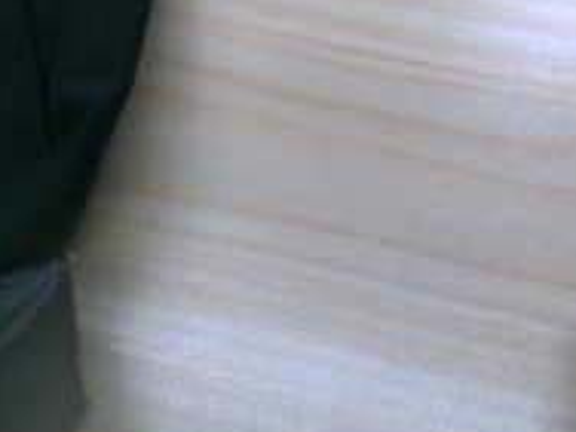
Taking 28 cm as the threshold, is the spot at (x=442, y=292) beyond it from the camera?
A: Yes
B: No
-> B
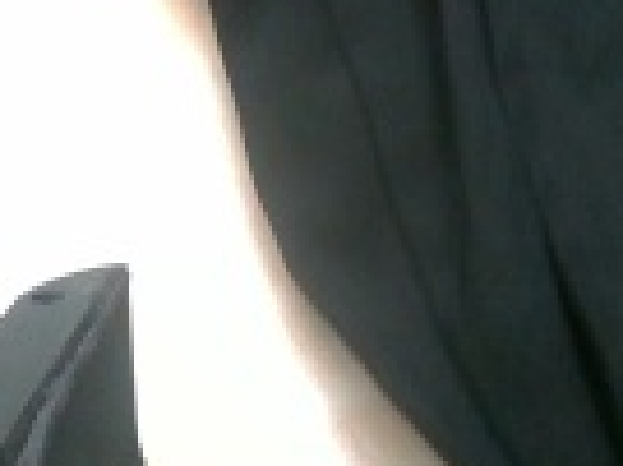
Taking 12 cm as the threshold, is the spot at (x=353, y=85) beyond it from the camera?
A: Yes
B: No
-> A
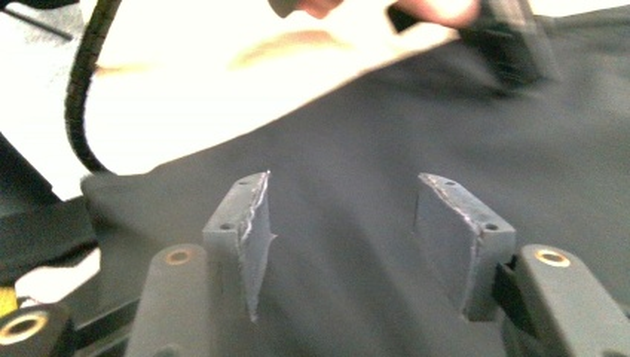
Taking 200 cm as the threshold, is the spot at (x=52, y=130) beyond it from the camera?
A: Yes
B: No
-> B
